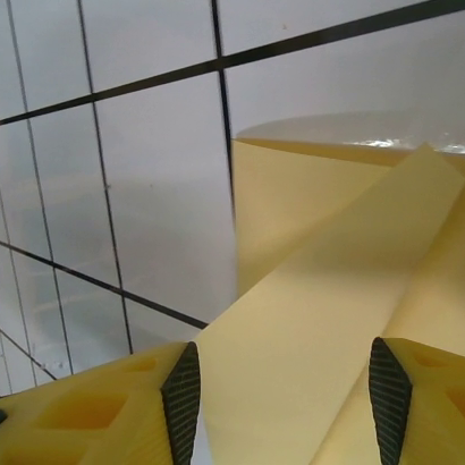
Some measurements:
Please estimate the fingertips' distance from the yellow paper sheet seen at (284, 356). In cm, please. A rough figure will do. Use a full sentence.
From the end effector fingertips to the yellow paper sheet seen at (284, 356) it is 6 cm.

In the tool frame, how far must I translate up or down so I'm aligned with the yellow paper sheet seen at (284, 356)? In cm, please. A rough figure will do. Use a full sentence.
For the arm to point straight at the yellow paper sheet seen at (284, 356), its up/down shift in the gripper's own frame is 4 cm down.

